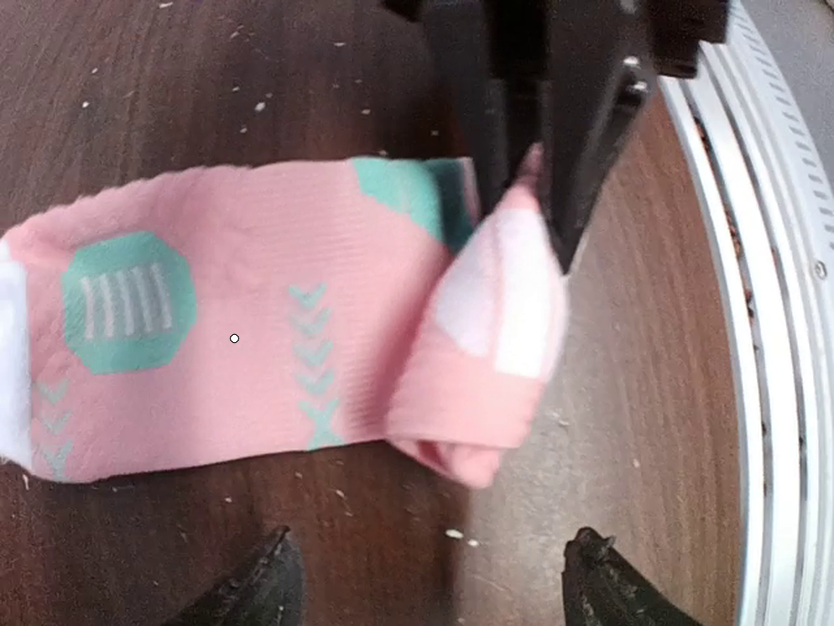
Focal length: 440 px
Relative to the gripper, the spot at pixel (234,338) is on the left.
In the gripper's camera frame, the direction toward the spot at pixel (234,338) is up.
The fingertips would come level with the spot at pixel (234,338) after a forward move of 4.3 cm.
